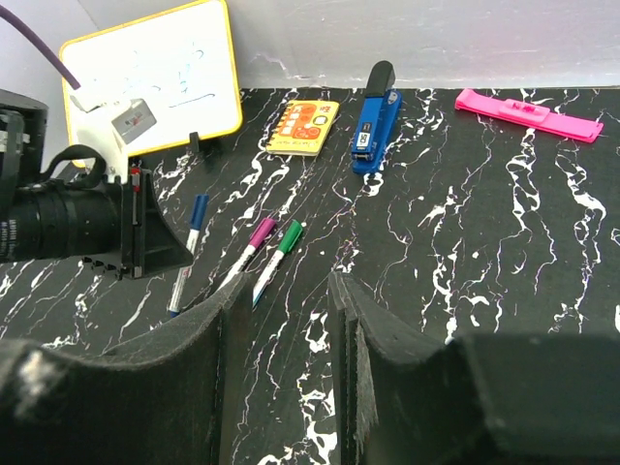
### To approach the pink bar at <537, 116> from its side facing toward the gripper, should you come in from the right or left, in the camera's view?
Left

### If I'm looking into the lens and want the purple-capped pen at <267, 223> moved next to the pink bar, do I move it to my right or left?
Left

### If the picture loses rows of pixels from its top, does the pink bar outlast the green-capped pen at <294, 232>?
No

